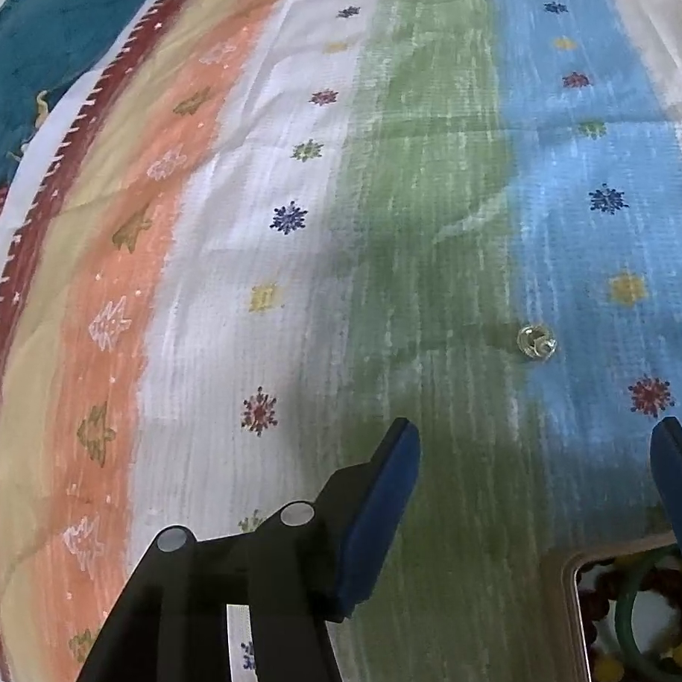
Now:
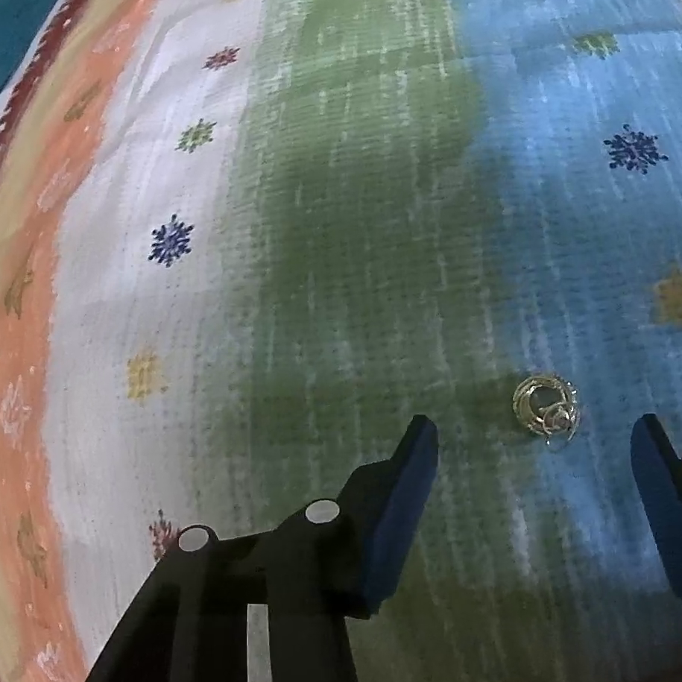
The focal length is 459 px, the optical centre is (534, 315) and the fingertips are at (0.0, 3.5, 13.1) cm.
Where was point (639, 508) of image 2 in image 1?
[591, 410]
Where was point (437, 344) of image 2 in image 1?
[474, 300]
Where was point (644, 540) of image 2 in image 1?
[593, 430]
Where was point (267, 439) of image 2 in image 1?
[357, 344]
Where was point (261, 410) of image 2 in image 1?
[355, 326]
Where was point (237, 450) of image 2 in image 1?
[335, 347]
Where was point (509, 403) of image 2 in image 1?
[515, 338]
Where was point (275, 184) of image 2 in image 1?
[373, 193]
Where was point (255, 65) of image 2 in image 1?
[353, 108]
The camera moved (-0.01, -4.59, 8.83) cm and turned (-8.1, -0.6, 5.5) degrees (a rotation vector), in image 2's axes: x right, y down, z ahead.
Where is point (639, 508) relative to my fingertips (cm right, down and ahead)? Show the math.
Match in image 1: (591, 410)
Lens distortion: too large to triangulate
Estimated depth ≈ 12.5 cm
Right of the camera ≈ 3.1 cm
Down from the camera ≈ 5.7 cm
Offset = (right, down, depth) - fingertips = (3.1, 5.7, 12.5) - (0.0, 3.5, 13.1) = (3.1, 2.2, -0.6) cm
Between the fingers? no
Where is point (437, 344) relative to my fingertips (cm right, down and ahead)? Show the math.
Match in image 1: (474, 300)
Lens distortion: small
Without the rotation = (474, 300) rotated by (8.1, 0.6, -5.5) degrees = (474, 240)
Disparity in y = 240 - 344 = -104 px
Pixels from centre = 240 - 315 = -75 px
Depth = (focal length * move down - pixels from centre * move ahead) / disparity = (459 * (-4.59) - (-75) * 8.83) / (-104) = (-2106.81 - (-662.25)) / (-104) = -1444.56 / (-104) = 13.9 cm
Right of the camera = (x - centre x) * depth / focal length = (437 - 534) * 13.9 / 459 = -2.9 cm
Down from the camera = (y - centre y) * depth / focal length = (344 - 315) * 13.9 / 459 = 0.9 cm
Offset = (right, down, depth) - fingertips = (-2.9, 0.9, 13.9) - (0.0, 3.5, 13.1) = (-2.9, -2.6, 0.8) cm
Between the fingers? no
